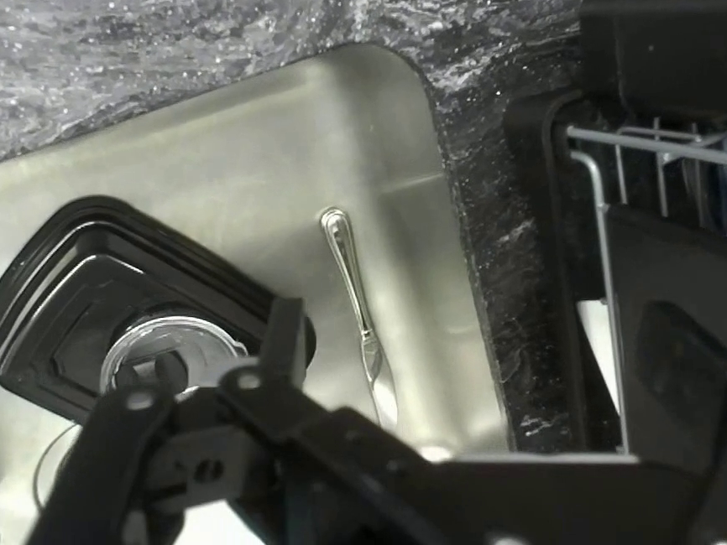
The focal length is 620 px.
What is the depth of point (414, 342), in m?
0.516
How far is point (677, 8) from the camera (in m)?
0.228
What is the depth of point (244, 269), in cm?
45.8
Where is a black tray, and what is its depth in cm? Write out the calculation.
Pixel: (105, 269)
Edge pixels: (71, 419), (176, 231)
Size in pixels = √((176 − 71)² + (419 − 231)²) = 215 px
True size ≈ 13.9 cm
Depth = focal length × true size ÷ size in pixels = 620 × 13.9 ÷ 215 = 40.1 cm
